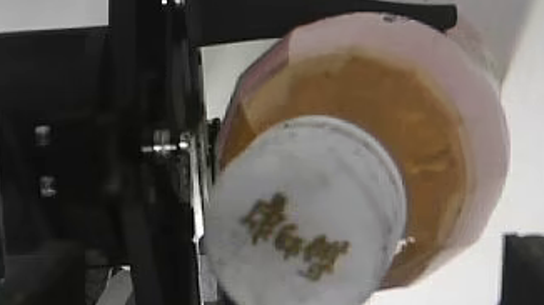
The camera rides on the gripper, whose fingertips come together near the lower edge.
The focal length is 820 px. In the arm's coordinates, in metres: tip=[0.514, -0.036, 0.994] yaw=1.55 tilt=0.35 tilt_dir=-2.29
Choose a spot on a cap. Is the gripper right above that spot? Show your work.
Cap: pixel (301, 222)
Where the gripper would land: (294, 299)
Error right in the image ≈ 0.003 m
Error up in the image ≈ 0.014 m
Image right, in the arm's axes = (cos(yaw), sin(yaw)) = (cos(1.55), sin(1.55)) = (0.021, 1.000)
Image up, in the arm's axes = (-sin(yaw), cos(yaw)) = (-1.000, 0.021)
Move = error right × image right + error up × image up = 0.003 × (0.021, 1.000) + 0.014 × (-1.000, 0.021) = (-0.014, 0.003) m
Target = tip + move = (0.514, -0.036) + (-0.014, 0.003) = (0.500, -0.033) m
Distance to move = √((-0.014)² + 0.003²) = 0.014 m
Lined up (within 0.02 m)? 0.014 < 0.02, so yes
